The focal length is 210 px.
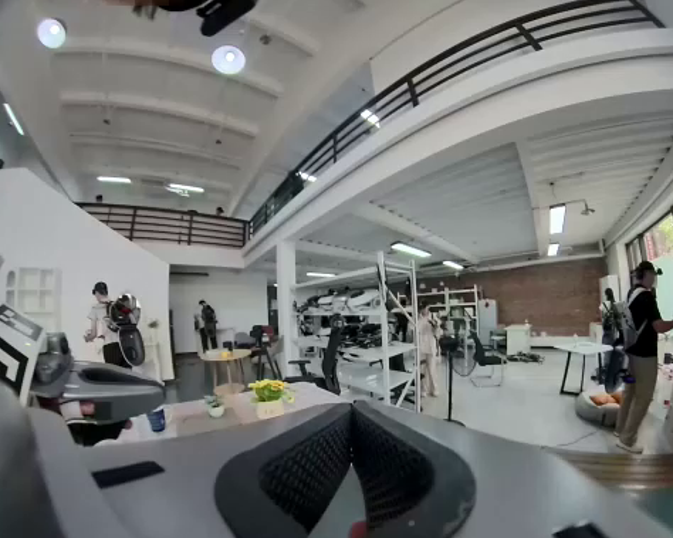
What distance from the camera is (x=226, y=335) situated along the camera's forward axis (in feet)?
19.094

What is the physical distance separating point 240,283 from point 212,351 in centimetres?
431.7

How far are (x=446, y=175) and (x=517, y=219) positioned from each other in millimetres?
2100

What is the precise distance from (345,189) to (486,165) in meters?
1.601

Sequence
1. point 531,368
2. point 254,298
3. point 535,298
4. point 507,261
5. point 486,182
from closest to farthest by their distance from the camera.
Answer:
point 486,182 → point 531,368 → point 535,298 → point 507,261 → point 254,298

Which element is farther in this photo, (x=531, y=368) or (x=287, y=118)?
(x=287, y=118)

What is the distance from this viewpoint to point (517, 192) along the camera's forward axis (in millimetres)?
2337

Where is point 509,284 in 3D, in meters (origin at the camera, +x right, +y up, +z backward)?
(4.818, -0.313, -4.964)

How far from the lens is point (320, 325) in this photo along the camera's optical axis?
3820 mm

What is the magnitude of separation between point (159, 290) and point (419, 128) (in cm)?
423.2

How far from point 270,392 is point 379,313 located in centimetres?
138.3

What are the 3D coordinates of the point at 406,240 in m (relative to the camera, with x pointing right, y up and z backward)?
(1.490, 0.628, -4.458)

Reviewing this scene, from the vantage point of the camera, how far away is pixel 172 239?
4552mm

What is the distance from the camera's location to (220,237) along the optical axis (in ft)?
17.539

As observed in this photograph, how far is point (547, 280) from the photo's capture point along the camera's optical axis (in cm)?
417.8

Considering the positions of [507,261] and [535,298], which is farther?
[507,261]

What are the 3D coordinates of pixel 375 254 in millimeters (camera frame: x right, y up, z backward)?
(1037, 390, -5687)

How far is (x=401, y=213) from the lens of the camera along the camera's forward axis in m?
3.327

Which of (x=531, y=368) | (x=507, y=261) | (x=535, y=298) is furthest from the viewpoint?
(x=507, y=261)

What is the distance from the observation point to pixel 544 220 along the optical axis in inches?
102.16

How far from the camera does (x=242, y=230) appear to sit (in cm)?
576.1

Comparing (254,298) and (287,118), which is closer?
(287,118)

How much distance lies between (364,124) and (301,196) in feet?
4.180
